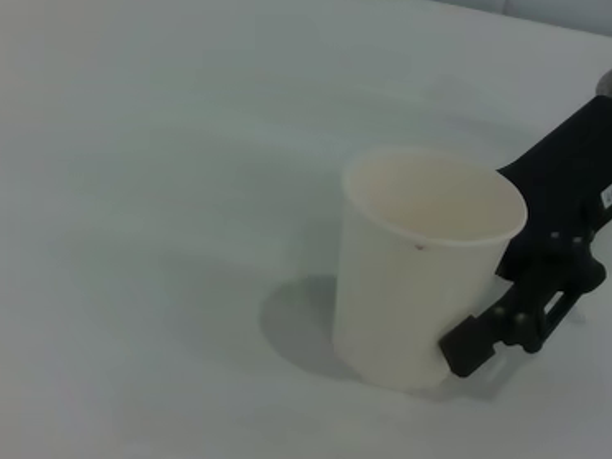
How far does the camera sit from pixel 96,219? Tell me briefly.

Roughly 485 millimeters.

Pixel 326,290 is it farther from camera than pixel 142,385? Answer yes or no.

yes

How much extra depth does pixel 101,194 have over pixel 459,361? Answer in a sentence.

It's 101 millimeters deeper.

